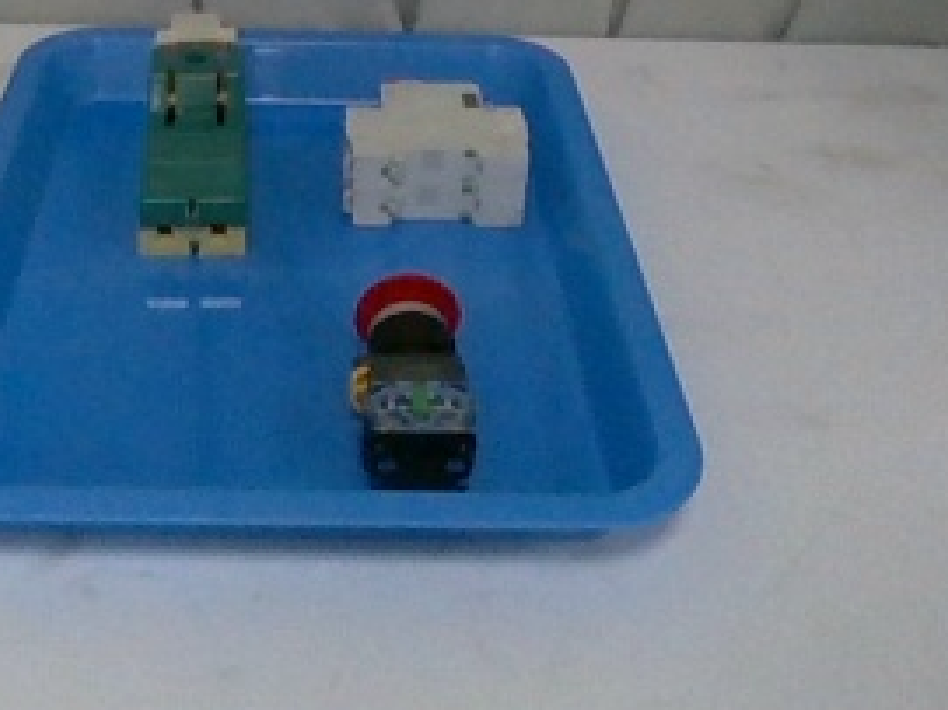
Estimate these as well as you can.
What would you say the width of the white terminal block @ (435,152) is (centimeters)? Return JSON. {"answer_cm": 7.4}
